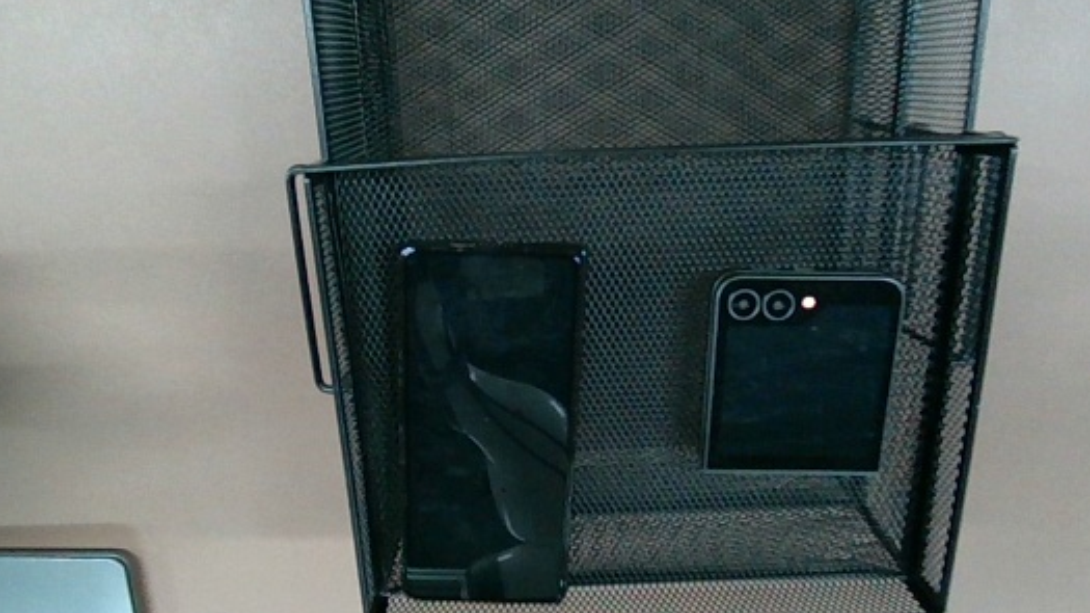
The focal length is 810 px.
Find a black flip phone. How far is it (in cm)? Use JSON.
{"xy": [802, 375], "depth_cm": 31.0}
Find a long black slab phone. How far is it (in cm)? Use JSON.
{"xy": [488, 422], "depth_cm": 32.3}
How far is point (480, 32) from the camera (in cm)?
40.3
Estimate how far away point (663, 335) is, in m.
0.338
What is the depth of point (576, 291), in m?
0.306
